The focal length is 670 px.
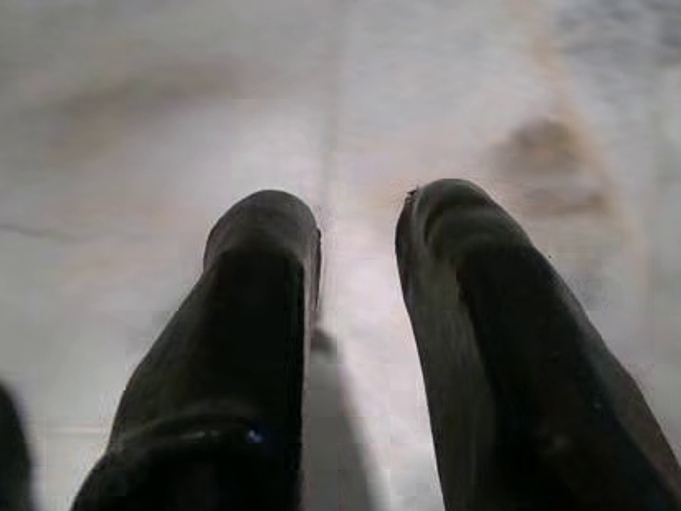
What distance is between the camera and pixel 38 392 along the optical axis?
635 millimetres

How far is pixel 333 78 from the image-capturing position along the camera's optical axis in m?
0.662

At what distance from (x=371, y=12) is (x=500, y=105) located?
158 millimetres

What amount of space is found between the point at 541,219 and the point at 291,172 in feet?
0.846

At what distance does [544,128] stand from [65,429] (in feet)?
1.843

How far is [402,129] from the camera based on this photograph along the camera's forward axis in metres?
0.668

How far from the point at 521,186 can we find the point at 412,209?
59.6 cm

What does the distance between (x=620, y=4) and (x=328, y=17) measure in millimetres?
304

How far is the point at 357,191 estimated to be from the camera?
2.179ft

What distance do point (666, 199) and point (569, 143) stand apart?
122mm

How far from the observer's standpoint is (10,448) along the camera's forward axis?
0.626m

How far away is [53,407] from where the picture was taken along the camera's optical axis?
0.636 m

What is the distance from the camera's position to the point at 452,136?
672 millimetres

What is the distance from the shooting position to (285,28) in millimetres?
658

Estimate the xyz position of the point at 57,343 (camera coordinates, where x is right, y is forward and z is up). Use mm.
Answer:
(-274, 636, -85)

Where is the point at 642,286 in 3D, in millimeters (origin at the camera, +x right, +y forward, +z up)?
(315, 694, -33)

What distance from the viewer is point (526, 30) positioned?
679 mm

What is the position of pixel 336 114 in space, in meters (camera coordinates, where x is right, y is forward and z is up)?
(-0.005, 0.662, 0.138)
